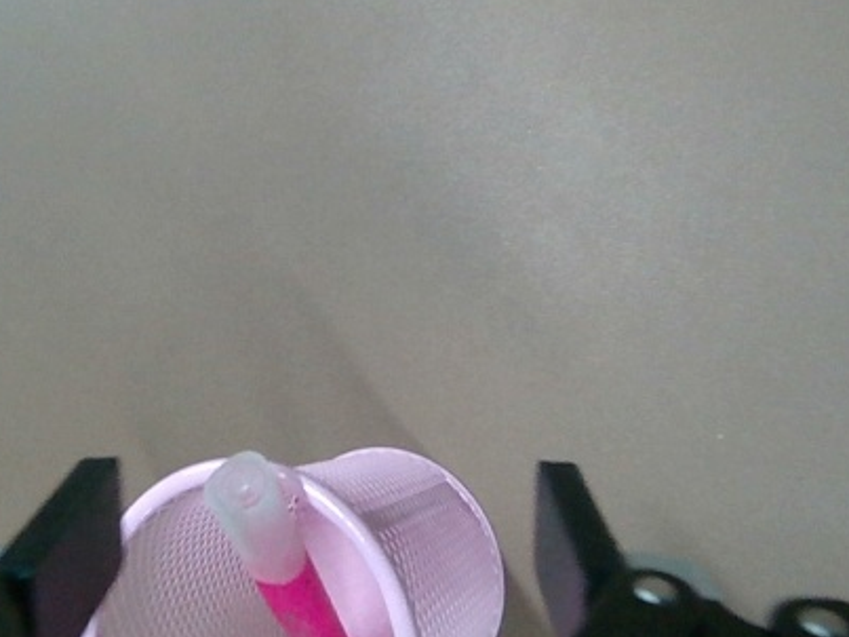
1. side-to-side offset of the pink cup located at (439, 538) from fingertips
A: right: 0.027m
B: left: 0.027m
A: right: 0.027m
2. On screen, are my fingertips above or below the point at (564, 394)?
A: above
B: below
B: below
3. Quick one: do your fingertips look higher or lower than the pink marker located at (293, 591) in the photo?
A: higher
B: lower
A: higher
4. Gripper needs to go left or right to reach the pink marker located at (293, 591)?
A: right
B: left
B: left
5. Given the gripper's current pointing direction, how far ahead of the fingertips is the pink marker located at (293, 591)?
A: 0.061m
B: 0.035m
B: 0.035m
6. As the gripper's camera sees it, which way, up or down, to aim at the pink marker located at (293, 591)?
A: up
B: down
B: down
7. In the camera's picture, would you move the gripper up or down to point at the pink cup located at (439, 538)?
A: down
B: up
A: down
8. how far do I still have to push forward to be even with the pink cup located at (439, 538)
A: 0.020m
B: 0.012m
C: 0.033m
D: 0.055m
D: 0.055m
